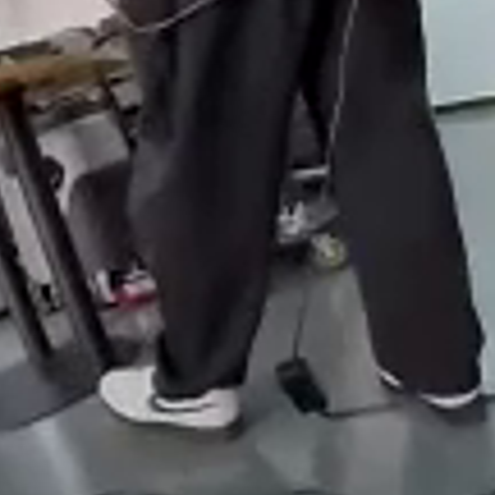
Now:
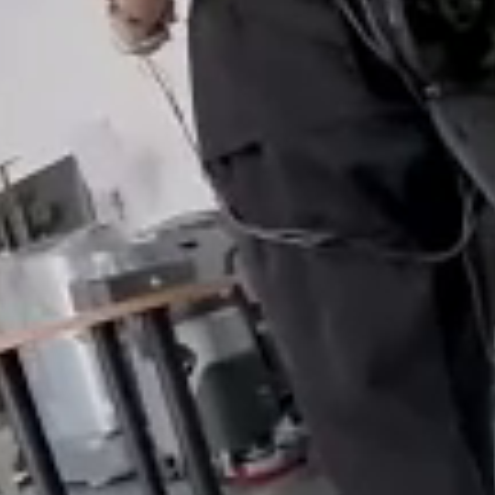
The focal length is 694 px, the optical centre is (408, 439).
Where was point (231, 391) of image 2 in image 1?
[103, 209]
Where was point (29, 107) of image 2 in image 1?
out of view
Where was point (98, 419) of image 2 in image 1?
out of view
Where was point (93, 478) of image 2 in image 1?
out of view
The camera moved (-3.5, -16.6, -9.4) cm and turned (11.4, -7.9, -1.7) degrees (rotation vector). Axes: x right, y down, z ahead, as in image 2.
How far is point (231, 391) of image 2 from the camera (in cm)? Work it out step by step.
Match in image 1: (103, 209)
Lens distortion: too large to triangulate
Estimated depth ≈ 230.2 cm
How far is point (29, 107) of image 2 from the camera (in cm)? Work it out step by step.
Match in image 1: out of view, so can't triangulate
Estimated depth ≈ 396.8 cm
